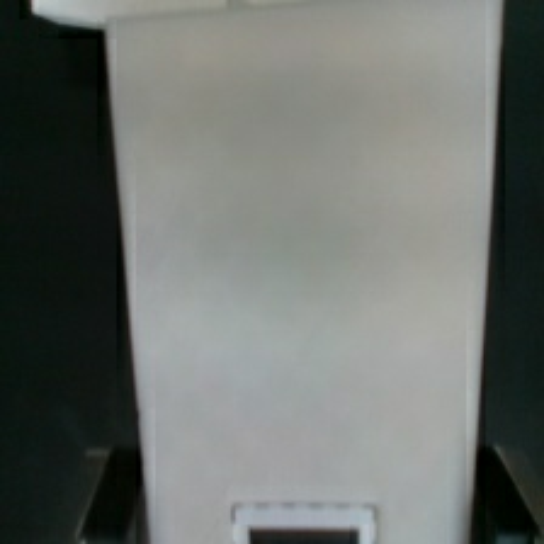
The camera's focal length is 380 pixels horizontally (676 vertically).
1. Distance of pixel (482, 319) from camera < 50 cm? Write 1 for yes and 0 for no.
1
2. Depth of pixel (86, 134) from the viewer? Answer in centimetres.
21.9 cm
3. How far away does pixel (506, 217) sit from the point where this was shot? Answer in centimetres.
25.3 cm
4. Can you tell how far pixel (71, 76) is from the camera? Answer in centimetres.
21.4 cm
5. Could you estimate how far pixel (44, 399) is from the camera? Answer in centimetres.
23.8 cm
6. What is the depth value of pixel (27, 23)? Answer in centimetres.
20.8 cm
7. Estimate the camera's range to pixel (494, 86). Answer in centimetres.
24.0 cm
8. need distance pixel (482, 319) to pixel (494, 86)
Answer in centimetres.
8.5 cm
